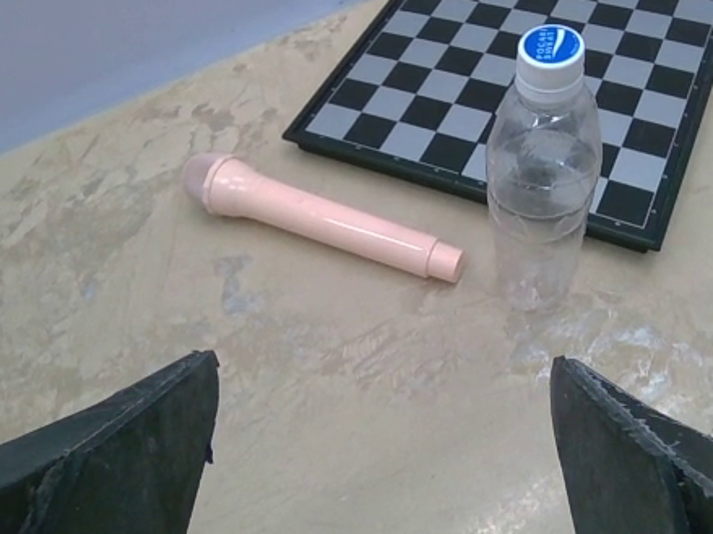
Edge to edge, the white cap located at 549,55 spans 3 cm.
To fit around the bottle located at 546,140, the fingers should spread 6 cm.
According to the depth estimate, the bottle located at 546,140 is 31 cm from the camera.
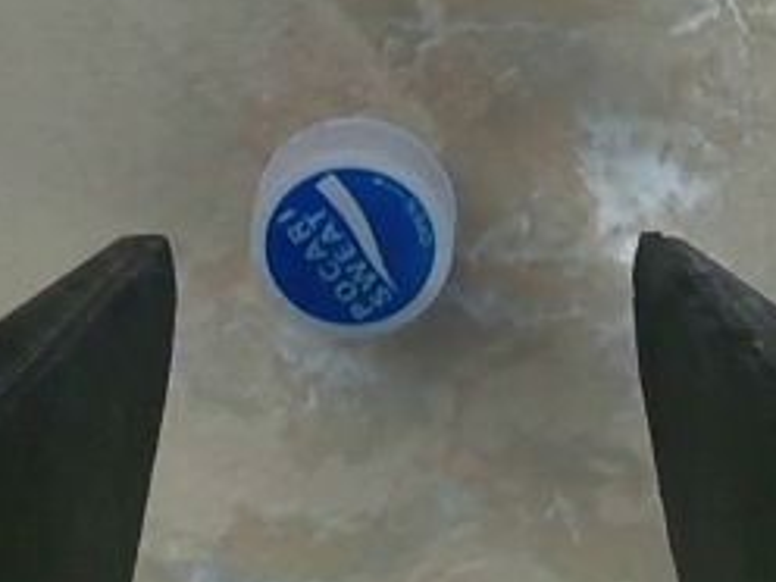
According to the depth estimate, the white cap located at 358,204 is 17 cm from the camera.
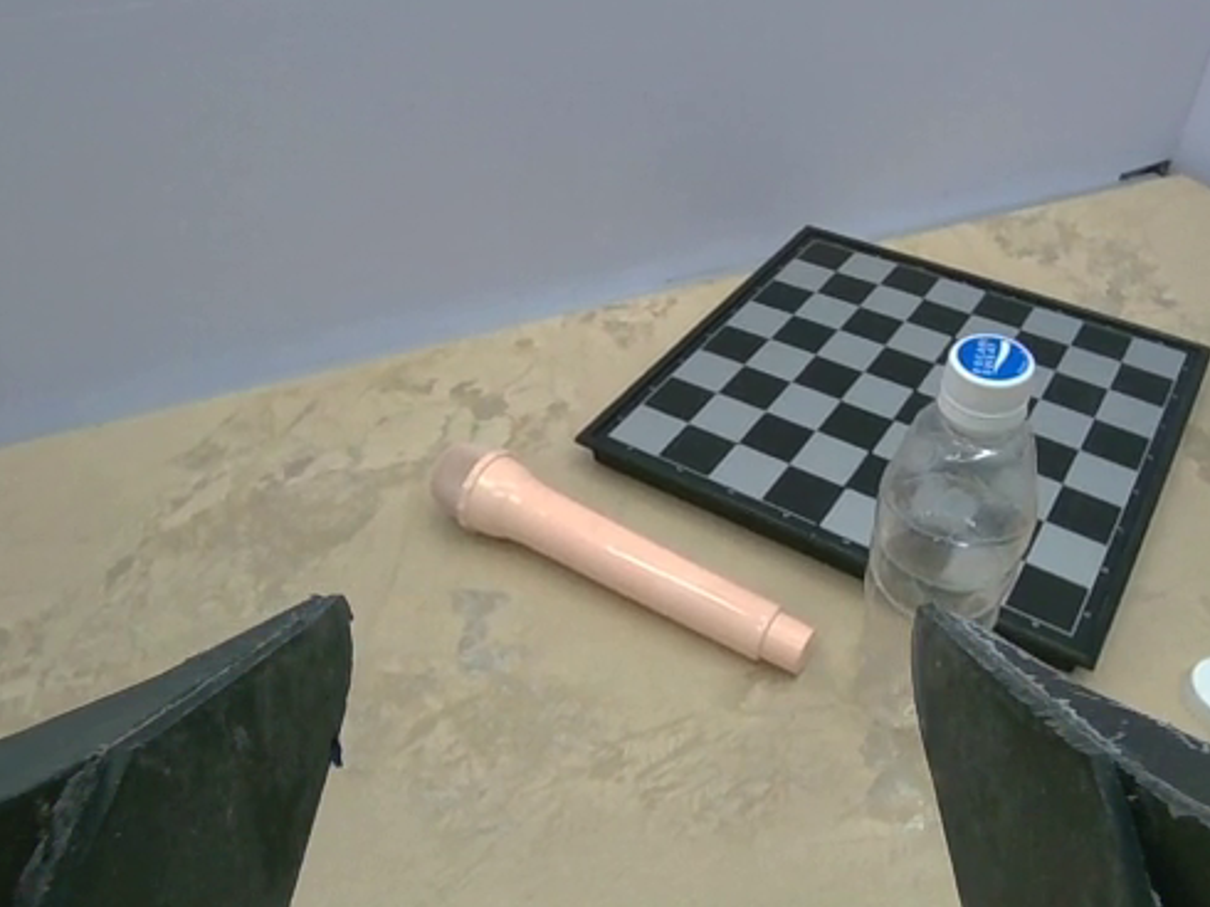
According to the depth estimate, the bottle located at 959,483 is 36 cm from the camera.
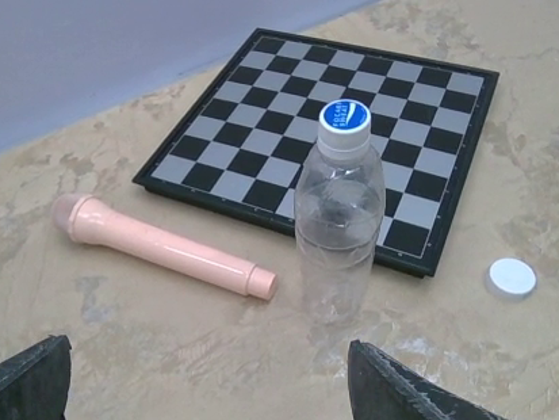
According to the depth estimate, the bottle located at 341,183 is 32 cm from the camera.
